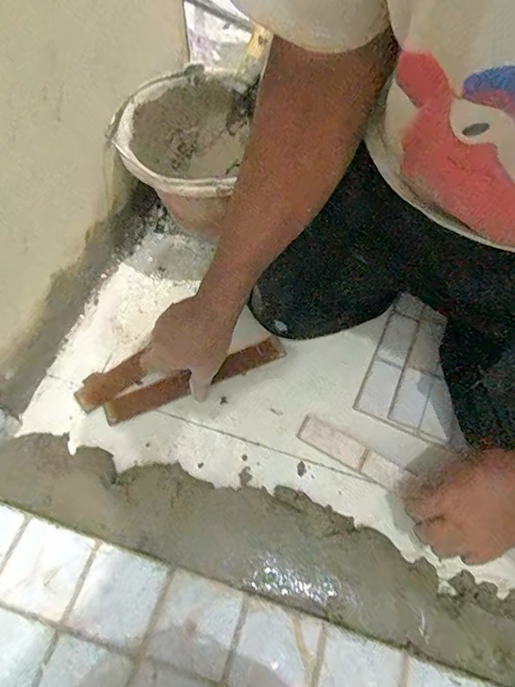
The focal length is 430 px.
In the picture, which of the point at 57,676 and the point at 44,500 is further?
the point at 44,500

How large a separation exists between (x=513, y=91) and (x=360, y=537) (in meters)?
0.437

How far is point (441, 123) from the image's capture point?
27.5 centimetres

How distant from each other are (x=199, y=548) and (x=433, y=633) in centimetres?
25.7

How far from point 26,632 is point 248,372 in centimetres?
36.3

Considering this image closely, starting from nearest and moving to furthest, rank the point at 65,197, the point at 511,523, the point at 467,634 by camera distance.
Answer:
the point at 511,523 → the point at 467,634 → the point at 65,197

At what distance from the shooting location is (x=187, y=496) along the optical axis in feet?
1.638

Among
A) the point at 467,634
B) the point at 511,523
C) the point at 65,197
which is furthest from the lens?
the point at 65,197

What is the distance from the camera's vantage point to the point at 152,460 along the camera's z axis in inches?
20.61

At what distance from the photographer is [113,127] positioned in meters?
0.582

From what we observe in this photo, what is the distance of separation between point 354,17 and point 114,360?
0.470m

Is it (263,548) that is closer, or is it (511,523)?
(511,523)

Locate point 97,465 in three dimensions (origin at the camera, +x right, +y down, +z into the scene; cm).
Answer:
(-19.4, 14.7, 51.7)

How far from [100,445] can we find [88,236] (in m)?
0.290

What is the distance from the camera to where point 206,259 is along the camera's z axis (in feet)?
2.175

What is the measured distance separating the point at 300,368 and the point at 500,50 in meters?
0.426

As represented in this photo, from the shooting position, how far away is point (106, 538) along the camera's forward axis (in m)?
0.460

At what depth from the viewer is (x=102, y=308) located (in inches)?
24.90

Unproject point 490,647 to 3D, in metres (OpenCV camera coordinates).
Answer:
(0.238, 0.311, 0.438)

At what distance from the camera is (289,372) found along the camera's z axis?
584 mm

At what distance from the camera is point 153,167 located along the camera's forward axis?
2.190 feet

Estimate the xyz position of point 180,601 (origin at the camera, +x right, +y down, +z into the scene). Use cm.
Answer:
(-7.9, 26.2, 43.5)
